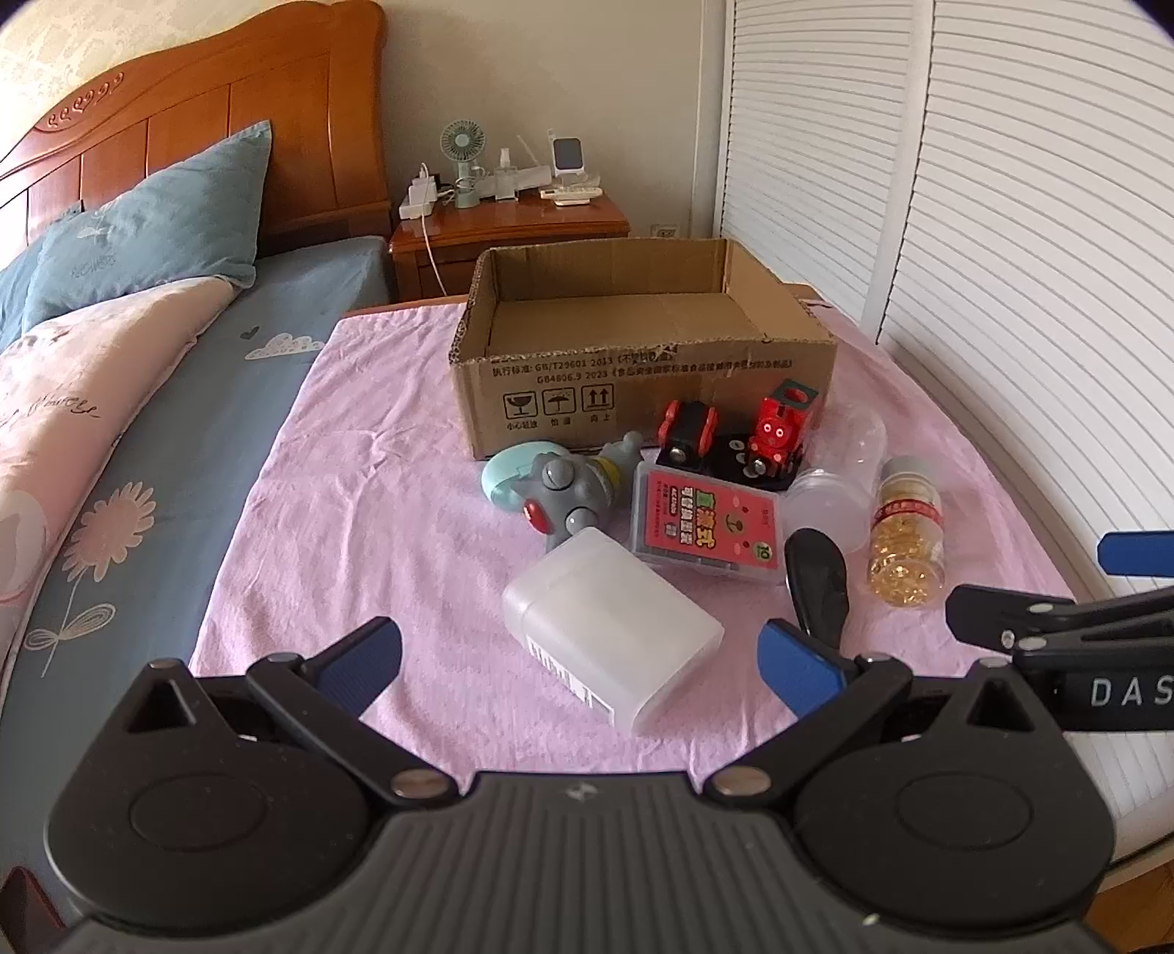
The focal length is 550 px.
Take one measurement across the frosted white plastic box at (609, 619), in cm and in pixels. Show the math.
Physical size ≈ 6.5 cm
Opposite edges: (557, 676), (654, 571)
Size in the image = sqrt((654 - 557)^2 + (676 - 571)^2) = 143 px
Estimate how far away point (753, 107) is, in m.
0.976
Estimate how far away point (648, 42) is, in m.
1.010
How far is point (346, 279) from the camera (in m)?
0.863
